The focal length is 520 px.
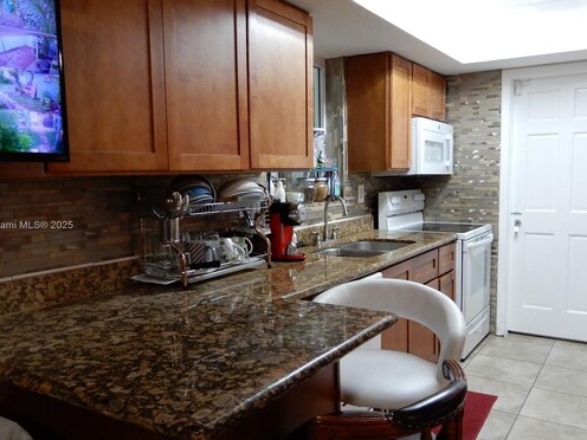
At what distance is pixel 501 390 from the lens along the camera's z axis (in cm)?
313

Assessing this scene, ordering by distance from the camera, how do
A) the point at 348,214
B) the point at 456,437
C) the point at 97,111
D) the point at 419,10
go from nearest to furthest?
the point at 456,437
the point at 97,111
the point at 419,10
the point at 348,214

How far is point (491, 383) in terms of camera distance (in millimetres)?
3243

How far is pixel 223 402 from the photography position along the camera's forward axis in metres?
0.90

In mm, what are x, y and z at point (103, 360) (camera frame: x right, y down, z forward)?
(-421, 311, 1158)

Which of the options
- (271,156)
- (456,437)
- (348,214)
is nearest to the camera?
(456,437)

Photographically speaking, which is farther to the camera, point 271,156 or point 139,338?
point 271,156

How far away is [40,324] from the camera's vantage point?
1.48 meters

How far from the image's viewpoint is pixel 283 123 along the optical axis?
239cm

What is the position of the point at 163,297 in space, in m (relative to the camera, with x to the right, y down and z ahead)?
(-0.44, 0.27, 1.78)

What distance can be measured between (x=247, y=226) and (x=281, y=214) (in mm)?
174

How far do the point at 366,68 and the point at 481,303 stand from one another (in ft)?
6.47

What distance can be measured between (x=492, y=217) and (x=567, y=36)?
1.42m

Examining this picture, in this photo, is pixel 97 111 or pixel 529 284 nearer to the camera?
pixel 97 111

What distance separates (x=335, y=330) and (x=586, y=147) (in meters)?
3.39

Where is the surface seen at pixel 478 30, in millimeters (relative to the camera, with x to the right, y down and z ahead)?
(1372, -1406, 3853)

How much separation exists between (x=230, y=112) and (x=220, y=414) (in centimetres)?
142

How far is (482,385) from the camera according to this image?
3.23 metres

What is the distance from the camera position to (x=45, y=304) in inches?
67.3

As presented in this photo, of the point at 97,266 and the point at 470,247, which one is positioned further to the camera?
the point at 470,247

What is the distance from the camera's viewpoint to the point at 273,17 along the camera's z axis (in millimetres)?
2303

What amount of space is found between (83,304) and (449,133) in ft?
10.8

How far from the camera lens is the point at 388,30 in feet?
9.38
